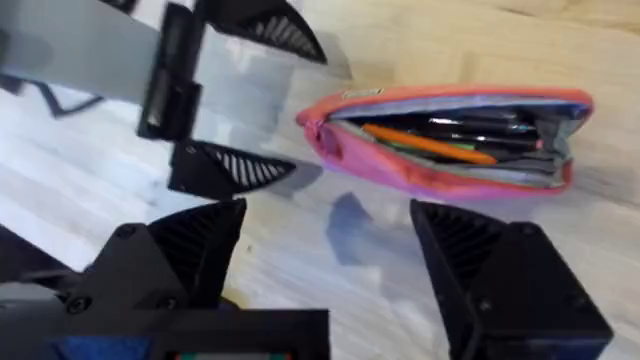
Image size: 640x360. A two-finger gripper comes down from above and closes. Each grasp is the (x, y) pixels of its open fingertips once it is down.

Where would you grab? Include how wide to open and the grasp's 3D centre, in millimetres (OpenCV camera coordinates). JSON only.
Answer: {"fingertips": [[413, 197], [427, 82]], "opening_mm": 90, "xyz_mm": [74, -27, 283]}

